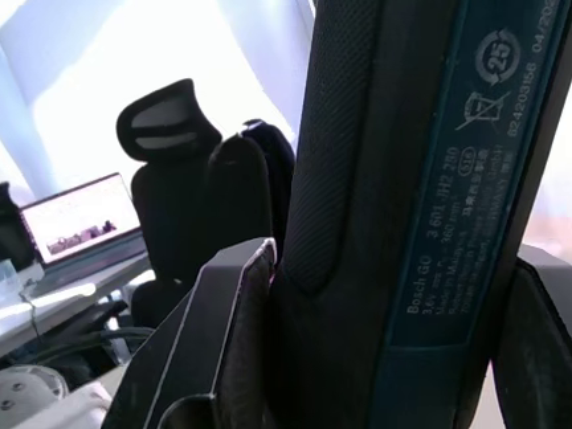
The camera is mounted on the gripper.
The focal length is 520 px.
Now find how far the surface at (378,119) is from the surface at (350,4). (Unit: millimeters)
~14 mm.
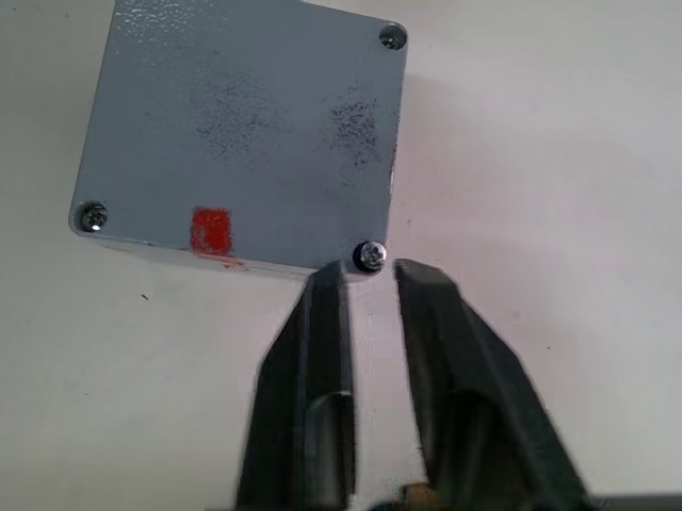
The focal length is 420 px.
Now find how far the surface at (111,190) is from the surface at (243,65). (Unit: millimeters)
~48 mm.
